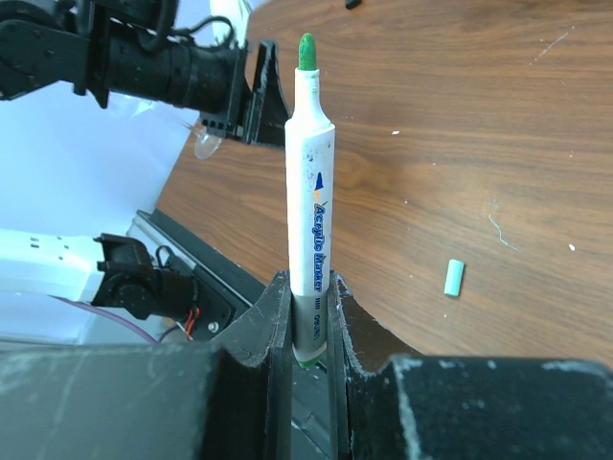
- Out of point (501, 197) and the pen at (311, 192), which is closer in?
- The pen at (311, 192)
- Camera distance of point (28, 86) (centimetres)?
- 28 cm
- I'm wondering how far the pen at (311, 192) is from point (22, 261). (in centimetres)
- 40 cm
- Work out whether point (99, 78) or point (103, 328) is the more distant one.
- Point (103, 328)
